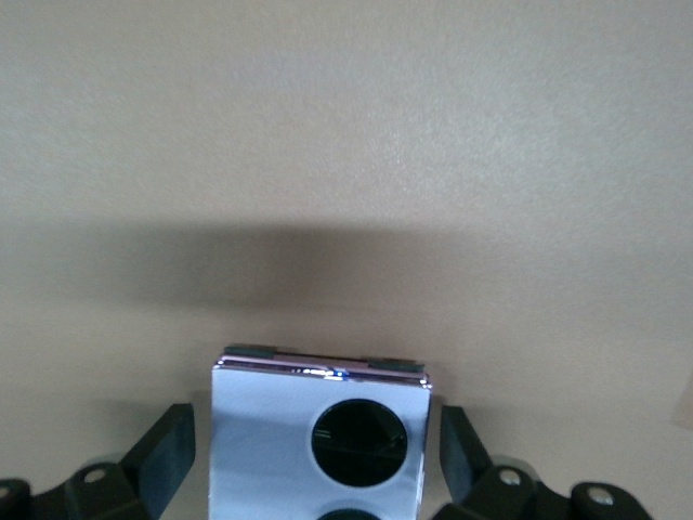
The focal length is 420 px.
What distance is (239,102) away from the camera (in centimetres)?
14.4

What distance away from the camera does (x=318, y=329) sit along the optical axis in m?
0.154

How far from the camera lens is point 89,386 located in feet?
0.528

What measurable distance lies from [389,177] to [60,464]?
17.1 centimetres

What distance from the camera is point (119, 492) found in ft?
0.325

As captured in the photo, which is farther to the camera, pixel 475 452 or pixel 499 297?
pixel 499 297

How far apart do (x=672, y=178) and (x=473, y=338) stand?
3.40 inches

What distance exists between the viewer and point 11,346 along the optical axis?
16.0cm

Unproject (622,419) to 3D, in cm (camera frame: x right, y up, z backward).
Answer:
(10.0, -5.8, -15.3)

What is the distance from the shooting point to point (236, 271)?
15.2 centimetres

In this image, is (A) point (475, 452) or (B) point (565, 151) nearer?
(A) point (475, 452)

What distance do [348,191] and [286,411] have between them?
0.077 meters

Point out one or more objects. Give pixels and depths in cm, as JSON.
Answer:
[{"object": "lavender-white flip phone", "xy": [272, 434], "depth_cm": 13.8}]

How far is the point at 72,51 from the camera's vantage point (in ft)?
0.475

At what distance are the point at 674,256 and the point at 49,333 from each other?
0.230 metres

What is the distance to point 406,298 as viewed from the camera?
150 millimetres

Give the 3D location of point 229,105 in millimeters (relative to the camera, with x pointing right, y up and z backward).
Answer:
(-42, 54, -145)
